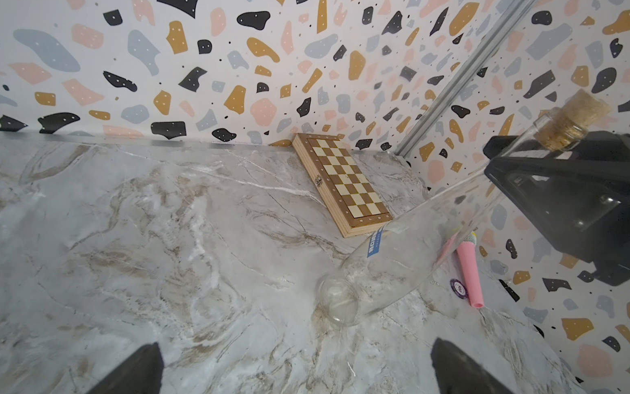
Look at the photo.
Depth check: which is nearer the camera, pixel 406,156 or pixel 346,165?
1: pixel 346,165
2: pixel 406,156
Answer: 1
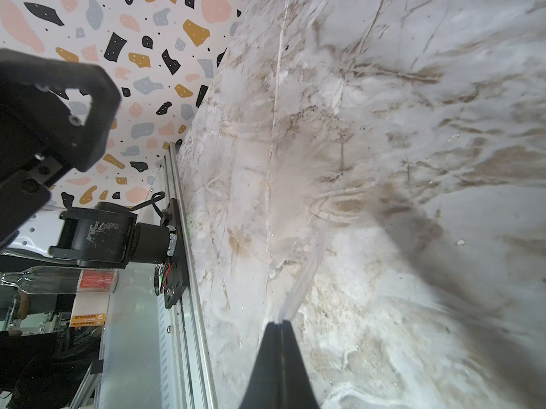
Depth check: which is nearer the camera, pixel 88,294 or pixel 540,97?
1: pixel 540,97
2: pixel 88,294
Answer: 1
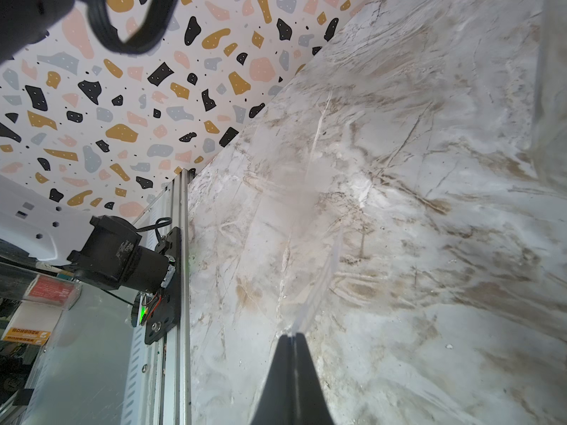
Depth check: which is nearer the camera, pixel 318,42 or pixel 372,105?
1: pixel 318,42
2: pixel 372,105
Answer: 2
